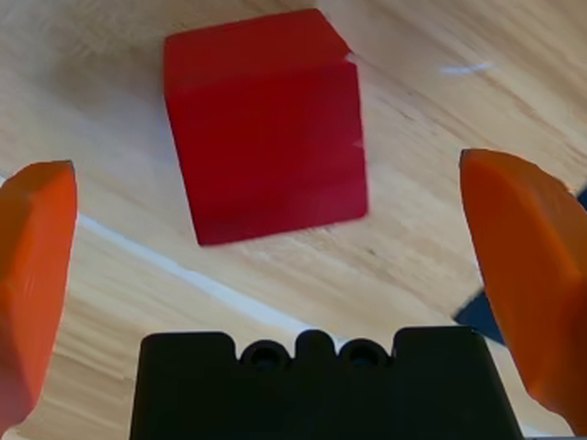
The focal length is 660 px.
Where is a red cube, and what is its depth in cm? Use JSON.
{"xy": [265, 126], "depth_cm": 13.7}
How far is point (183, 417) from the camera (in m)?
0.068
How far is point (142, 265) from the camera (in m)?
0.200
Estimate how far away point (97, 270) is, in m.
0.200
